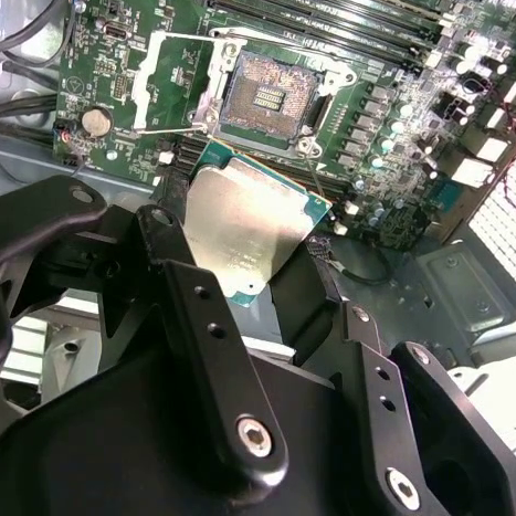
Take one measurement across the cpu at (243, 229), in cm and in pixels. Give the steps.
True span ≈ 4.1 cm
Edges: (187, 198), (290, 256)
Span in the image = √((290 - 187)² + (256 - 198)²) = 118 px
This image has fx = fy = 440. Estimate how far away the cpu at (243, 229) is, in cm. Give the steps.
Distance = focal length × true span / span in the image = 440 × 4.1 / 118 = 15.3 cm
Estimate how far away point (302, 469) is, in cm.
7.1
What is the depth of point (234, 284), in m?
0.158
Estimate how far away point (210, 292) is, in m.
0.090
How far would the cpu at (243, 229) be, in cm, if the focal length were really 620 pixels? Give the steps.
Distance = focal length × true span / span in the image = 620 × 4.1 / 118 = 21.5 cm
